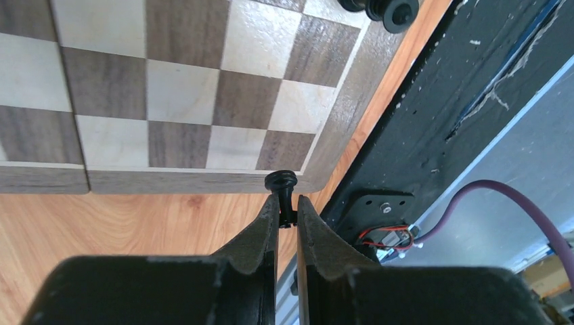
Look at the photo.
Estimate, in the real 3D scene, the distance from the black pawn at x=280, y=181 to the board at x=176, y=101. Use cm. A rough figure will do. The estimated distance from the board at x=176, y=101 to the black pawn at x=280, y=181 is 6cm.
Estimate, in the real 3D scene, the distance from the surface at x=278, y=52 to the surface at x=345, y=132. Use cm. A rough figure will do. The estimated distance from the surface at x=345, y=132 to the surface at x=278, y=52 is 7cm.
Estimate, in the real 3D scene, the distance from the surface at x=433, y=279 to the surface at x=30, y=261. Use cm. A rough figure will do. The estimated distance from the surface at x=30, y=261 to the surface at x=433, y=279 is 29cm.
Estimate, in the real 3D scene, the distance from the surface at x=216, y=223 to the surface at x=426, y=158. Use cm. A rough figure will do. The estimated distance from the surface at x=426, y=158 to the surface at x=216, y=223 is 19cm.
